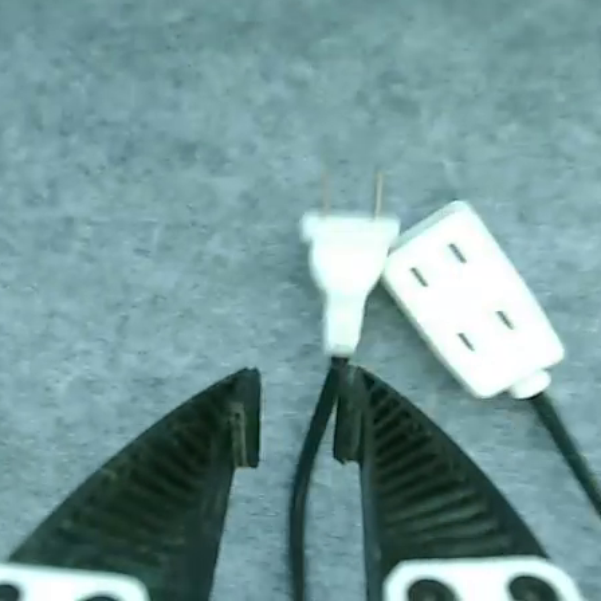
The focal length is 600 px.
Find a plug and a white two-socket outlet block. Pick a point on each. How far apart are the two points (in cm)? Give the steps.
Plug: pixel (349, 244), depth ~ 17.5 cm
White two-socket outlet block: pixel (451, 278), depth ~ 17.3 cm
Gap across the image ~ 3.1 cm
Depth gap = 17.5 - 17.3 = 0.2 cm
Straight-line distance = sqrt(gap across the image**2 + depth gap**2) = sqrt(3.1**2 + 0.2**2) = 3.1 cm
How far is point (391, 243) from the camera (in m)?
0.174
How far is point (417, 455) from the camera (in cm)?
10.3
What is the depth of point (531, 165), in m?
0.166
